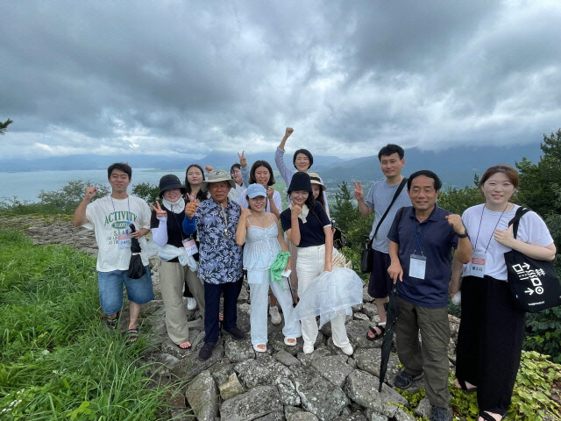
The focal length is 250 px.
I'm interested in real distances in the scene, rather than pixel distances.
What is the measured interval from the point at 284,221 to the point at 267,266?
25.0 inches

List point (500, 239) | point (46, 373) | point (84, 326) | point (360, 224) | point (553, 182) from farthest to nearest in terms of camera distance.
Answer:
point (360, 224) → point (553, 182) → point (84, 326) → point (46, 373) → point (500, 239)

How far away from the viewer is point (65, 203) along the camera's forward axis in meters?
34.8

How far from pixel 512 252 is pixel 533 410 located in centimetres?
172

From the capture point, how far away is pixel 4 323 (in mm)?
3656

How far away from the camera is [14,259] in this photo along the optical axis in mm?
6242

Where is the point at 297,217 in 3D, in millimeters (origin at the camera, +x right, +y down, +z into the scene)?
(218, 84, 3205)

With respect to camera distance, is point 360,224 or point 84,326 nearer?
point 84,326

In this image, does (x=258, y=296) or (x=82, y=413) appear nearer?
(x=82, y=413)

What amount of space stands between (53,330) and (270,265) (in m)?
3.32

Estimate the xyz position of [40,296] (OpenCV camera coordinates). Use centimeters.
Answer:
(-454, 164, 477)

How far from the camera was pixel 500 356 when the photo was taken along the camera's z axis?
236 cm

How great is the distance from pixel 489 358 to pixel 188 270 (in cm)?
361

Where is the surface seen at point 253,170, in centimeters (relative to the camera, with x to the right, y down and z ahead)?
(-45, -67, 423)

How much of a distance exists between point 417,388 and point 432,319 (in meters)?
1.06

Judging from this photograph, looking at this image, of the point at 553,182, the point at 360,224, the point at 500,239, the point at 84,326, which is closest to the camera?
the point at 500,239

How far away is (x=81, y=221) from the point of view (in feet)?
10.8

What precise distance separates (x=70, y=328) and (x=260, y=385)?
124 inches

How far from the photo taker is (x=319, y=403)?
8.88 ft

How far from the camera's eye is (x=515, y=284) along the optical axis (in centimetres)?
216

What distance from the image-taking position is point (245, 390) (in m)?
2.96

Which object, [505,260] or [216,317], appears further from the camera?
[216,317]

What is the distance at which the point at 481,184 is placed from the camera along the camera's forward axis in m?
2.35
